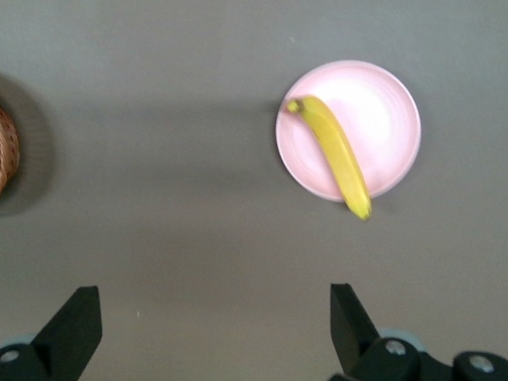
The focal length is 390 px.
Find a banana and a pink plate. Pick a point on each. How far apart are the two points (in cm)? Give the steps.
Banana: at (311, 109), depth ≈ 53.3 cm
Pink plate: at (374, 107), depth ≈ 54.8 cm
Offset in the image plane ≈ 9.1 cm
Depth offset = 54.8 − 53.3 = 1.5 cm
Distance = √(offset in the image plane² + depth offset²) = √(9.1² + 1.5²) = 9.2 cm
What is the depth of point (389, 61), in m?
0.546
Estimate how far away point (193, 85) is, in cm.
59.4
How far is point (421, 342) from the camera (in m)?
0.616
